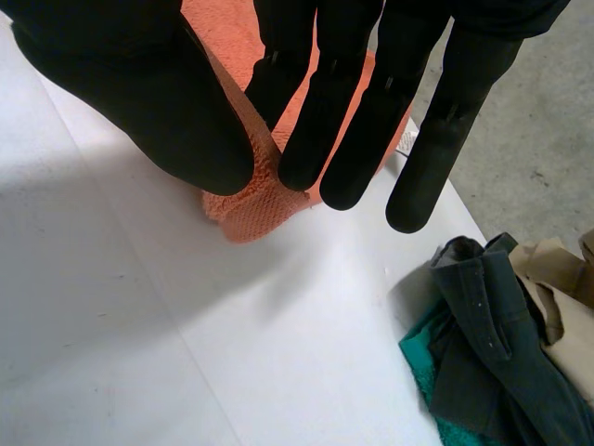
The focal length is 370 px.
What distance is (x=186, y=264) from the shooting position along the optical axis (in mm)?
154

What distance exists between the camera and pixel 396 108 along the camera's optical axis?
12.4cm

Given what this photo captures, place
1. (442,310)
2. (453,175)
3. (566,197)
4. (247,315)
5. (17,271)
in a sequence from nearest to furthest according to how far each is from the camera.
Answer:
1. (17,271)
2. (247,315)
3. (442,310)
4. (566,197)
5. (453,175)

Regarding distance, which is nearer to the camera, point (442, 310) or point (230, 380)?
point (230, 380)

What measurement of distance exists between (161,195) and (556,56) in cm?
51.7

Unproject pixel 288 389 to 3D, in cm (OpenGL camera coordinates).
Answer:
(-0.2, -7.5, -16.1)

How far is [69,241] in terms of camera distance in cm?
12.6

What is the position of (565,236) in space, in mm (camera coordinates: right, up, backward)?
(375, -23, -499)

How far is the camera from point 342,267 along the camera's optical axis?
23.2 centimetres

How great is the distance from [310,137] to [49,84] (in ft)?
0.365

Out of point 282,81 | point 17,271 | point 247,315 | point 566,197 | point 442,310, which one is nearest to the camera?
point 17,271

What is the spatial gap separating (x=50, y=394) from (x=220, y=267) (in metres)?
0.077

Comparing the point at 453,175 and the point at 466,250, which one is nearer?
the point at 466,250

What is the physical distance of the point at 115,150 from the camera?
0.154m

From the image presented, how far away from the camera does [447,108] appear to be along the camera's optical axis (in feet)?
0.373

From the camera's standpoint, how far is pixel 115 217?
141mm

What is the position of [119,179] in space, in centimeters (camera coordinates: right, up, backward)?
(-7.2, 1.6, -15.0)

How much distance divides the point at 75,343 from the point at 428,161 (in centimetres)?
12.6

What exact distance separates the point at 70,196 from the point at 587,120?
557 millimetres

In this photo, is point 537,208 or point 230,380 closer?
point 230,380

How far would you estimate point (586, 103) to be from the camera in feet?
1.457

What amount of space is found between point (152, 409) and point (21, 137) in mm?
107

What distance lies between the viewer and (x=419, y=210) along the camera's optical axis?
11.8cm
